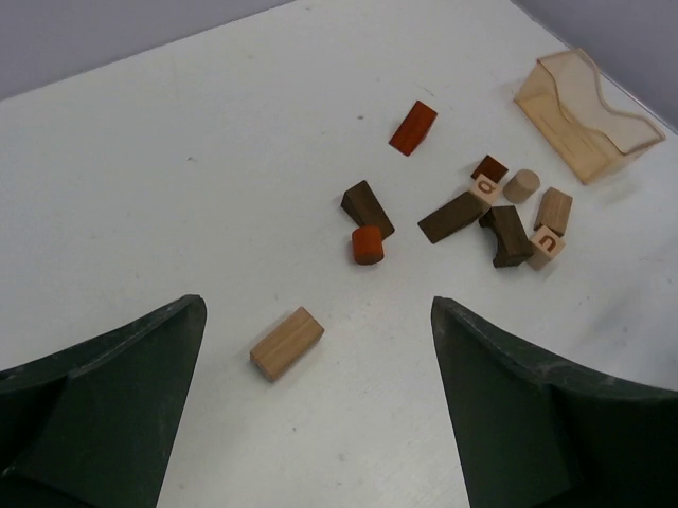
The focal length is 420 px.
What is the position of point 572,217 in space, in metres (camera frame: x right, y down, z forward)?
(0.290, -0.049, 0.495)

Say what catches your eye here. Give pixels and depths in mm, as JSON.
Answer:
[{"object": "dark wedge", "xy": [366, 206], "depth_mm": 427}, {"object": "orange-red cylinder", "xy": [366, 243], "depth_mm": 395}, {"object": "tan block", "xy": [285, 344], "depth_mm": 340}, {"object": "red wedge", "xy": [411, 127], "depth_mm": 482}]

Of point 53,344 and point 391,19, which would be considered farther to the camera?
point 391,19

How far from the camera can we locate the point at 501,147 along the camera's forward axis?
520 mm

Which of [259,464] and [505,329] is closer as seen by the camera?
[259,464]

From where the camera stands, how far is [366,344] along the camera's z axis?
38.3 cm

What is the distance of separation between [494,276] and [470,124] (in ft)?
0.69

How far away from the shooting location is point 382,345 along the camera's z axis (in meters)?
0.39

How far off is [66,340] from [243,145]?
25.0 cm

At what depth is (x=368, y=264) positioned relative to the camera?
1.347 ft

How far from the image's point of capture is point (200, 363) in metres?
0.35

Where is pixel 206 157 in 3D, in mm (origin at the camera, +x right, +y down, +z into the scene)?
(-130, -105, 432)

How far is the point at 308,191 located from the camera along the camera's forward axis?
1.441ft

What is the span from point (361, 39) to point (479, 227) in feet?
0.98

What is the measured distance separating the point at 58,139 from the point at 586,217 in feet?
1.94

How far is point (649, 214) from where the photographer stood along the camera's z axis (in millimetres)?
521

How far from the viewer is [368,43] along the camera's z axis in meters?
0.55

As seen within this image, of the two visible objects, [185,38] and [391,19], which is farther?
[391,19]
